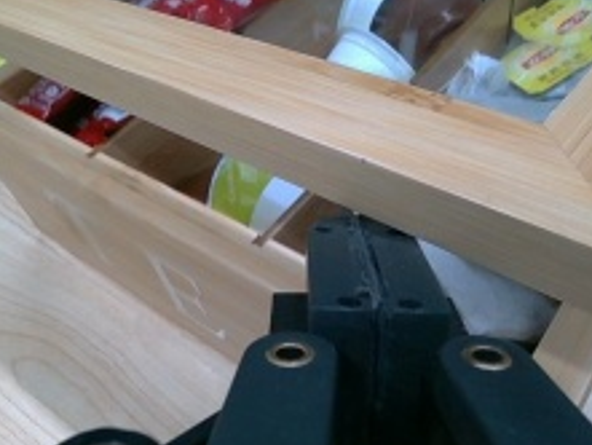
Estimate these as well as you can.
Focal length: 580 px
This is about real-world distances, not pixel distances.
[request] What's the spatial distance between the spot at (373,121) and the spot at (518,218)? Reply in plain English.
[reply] ~1.2 inches
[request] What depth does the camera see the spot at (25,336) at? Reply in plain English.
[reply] Roughly 9.2 inches from the viewpoint.
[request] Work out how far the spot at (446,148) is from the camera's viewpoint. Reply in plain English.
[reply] 3.6 inches.
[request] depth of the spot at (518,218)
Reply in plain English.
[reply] Approximately 3.1 inches.
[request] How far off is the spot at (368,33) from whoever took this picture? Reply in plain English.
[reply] I'd say 8.9 inches.
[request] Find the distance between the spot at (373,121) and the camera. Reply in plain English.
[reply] 3.9 inches.
